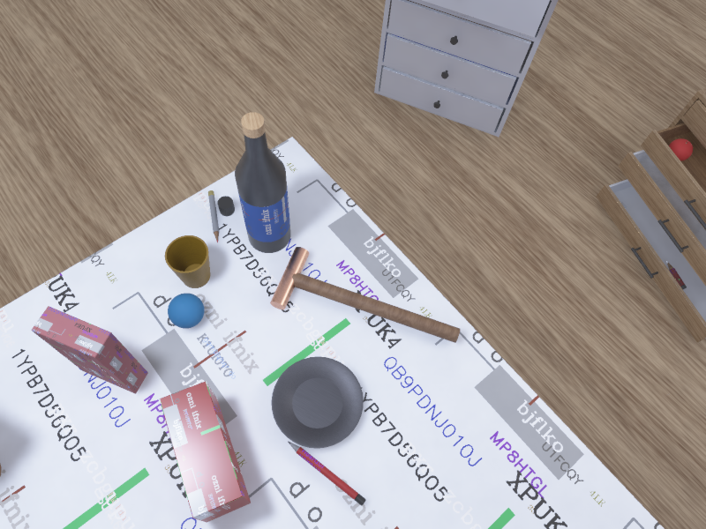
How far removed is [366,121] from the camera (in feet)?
7.711

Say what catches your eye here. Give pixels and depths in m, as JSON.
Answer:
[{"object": "box", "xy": [204, 452], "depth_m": 0.756}, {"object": "ball", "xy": [185, 310], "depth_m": 0.895}, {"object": "marker", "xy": [328, 474], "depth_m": 0.839}]

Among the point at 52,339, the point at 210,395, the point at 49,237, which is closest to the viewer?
the point at 52,339

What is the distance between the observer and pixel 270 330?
94.6 centimetres

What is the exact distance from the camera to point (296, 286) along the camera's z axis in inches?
38.04

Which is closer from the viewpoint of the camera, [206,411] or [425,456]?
[206,411]

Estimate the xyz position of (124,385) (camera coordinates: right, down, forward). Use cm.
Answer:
(-33.7, 17.9, 84.9)

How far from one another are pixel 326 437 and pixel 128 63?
2.114 metres

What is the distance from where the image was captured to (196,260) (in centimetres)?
98.0

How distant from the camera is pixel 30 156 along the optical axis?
2181 mm

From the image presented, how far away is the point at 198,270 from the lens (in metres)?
0.903

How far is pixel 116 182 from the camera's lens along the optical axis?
2.151 meters

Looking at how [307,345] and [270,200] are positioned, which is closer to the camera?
[270,200]

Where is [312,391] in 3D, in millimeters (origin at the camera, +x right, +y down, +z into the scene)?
(-63, 200, 899)

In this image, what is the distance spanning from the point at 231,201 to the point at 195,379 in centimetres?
31.9

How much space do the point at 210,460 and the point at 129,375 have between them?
190mm

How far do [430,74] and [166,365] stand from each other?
1.678 m

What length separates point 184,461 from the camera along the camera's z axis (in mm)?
749
